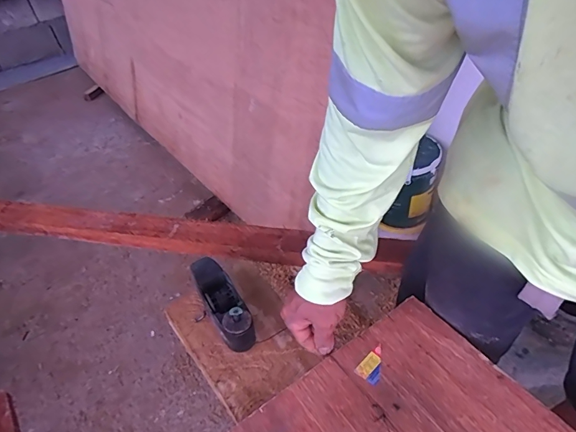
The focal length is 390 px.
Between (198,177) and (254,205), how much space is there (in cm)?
42.0

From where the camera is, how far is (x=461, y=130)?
1.457ft

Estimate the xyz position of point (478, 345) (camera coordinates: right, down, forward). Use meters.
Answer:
(0.248, 0.168, 0.511)

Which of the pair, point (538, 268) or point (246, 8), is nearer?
point (538, 268)

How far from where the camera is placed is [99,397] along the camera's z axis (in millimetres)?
1008

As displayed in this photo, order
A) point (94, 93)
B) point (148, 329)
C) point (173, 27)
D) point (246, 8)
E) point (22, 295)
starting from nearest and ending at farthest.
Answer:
point (246, 8) < point (148, 329) < point (22, 295) < point (173, 27) < point (94, 93)

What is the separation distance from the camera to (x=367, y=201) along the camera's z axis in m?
0.41

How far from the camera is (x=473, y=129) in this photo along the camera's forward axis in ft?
1.42

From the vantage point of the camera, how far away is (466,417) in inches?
17.06

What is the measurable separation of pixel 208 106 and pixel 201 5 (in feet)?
1.00

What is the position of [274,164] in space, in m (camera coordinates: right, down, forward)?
(-0.039, -0.152, 1.161)

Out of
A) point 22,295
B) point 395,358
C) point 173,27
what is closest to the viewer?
point 395,358

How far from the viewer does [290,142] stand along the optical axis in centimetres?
110.2

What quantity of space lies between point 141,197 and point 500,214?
4.786 ft

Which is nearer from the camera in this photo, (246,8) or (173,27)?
(246,8)

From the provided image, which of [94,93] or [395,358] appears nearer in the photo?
[395,358]

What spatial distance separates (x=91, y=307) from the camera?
1229mm

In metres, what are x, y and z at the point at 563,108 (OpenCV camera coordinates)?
(0.154, -0.061, 0.220)

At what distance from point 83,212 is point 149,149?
1247 mm

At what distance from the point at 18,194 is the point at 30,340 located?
2.619 ft

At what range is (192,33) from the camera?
1315 mm

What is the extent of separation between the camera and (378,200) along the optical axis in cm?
41.3

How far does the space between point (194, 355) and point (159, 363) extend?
642mm
